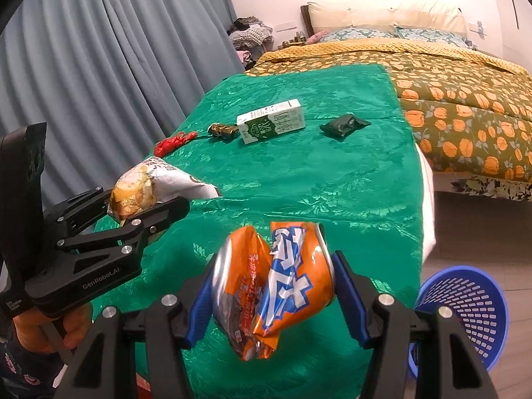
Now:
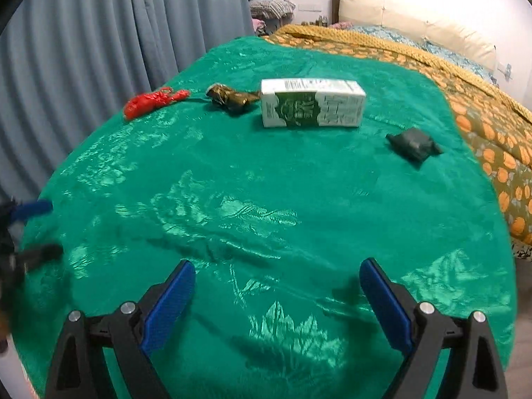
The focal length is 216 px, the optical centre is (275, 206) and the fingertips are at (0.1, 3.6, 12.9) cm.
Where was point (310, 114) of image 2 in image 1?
[270, 129]
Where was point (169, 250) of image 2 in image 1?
[198, 211]
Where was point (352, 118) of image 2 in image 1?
[297, 123]
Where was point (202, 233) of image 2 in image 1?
[212, 199]
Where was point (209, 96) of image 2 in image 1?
[210, 132]
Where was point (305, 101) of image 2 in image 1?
[263, 122]
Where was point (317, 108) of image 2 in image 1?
[272, 124]
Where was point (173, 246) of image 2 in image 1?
[199, 209]
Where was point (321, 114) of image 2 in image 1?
[276, 127]
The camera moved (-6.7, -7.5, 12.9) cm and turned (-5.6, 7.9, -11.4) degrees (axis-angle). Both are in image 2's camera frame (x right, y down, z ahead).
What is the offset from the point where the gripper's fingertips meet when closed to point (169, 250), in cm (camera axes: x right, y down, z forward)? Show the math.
In image 1: (198, 211)
Lens distortion: significant, but it mostly cancels in the depth
Corrected for the turn = (198, 211) rotated by (5.6, -7.9, 11.4) degrees = (165, 170)
Shift in y = 170 - 250 = -80 px
Pixels from centre = 170 - 206 = -36 px
Depth = (focal length × move down - pixels from centre × move ahead) / shift = (216 × (-7.5) - (-36) × 12.9) / (-80) = (-1620 - (-464.4)) / (-80) = -1155.6 / (-80) = 14.4 cm
Right of the camera ≈ -7.8 cm
Down from the camera ≈ 3.3 cm
From the fingertips = (right, down, depth) - fingertips = (-7.8, 3.3, 14.4) - (0.1, 3.6, 12.9) = (-7.9, -0.3, 1.5) cm
Between the fingers? no
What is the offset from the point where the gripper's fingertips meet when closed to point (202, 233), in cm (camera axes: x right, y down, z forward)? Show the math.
In image 1: (212, 199)
Lens distortion: small
Corrected for the turn = (212, 199) rotated by (5.6, -7.9, 11.4) degrees = (182, 161)
Shift in y = 161 - 233 = -72 px
Pixels from centre = 161 - 206 = -45 px
Depth = (focal length × move down - pixels from centre × move ahead) / shift = (216 × (-7.5) - (-45) × 12.9) / (-72) = (-1620 - (-580.5)) / (-72) = -1039.5 / (-72) = 14.4 cm
Right of the camera ≈ -5.1 cm
Down from the camera ≈ 1.9 cm
From the fingertips = (right, down, depth) - fingertips = (-5.1, 1.9, 14.4) - (0.1, 3.6, 12.9) = (-5.2, -1.7, 1.5) cm
Between the fingers? no
